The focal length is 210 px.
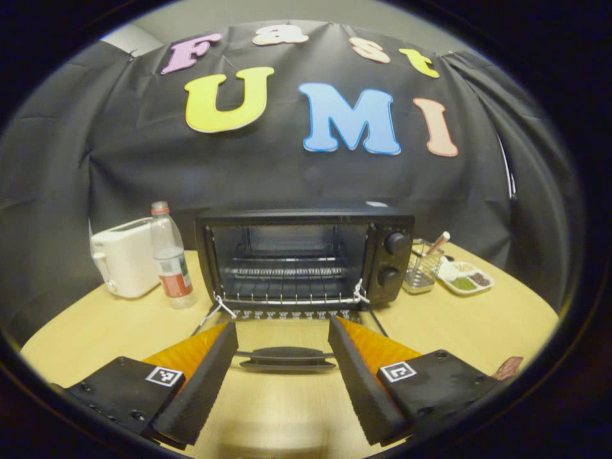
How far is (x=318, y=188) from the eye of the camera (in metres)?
0.66

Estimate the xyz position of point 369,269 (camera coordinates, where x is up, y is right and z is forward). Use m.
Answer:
(-0.079, 0.114, 0.345)

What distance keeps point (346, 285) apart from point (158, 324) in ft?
1.32

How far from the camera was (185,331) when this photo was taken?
0.918 ft

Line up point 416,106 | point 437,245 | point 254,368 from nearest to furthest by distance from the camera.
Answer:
point 254,368 → point 437,245 → point 416,106

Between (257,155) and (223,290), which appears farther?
(257,155)

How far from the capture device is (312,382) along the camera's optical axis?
0.20 m

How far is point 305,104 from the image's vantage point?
587mm

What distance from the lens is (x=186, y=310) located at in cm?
34.4

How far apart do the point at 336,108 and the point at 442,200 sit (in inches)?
23.08

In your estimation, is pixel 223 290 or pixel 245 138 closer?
pixel 223 290

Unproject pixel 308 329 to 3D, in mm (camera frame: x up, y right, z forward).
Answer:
(-201, 11, 321)

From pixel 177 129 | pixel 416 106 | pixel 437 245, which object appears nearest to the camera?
pixel 437 245

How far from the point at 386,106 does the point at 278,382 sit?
0.96m

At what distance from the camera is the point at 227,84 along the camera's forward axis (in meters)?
0.54

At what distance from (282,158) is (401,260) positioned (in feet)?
1.64

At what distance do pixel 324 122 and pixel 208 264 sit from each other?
61.1 centimetres

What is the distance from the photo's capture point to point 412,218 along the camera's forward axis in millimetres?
312

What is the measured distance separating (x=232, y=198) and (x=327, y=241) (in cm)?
34.5

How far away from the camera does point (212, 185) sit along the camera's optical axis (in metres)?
0.61

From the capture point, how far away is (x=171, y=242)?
0.32m

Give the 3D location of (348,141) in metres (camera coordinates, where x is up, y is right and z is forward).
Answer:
(0.341, 0.155, 0.631)

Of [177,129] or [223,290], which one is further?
[177,129]
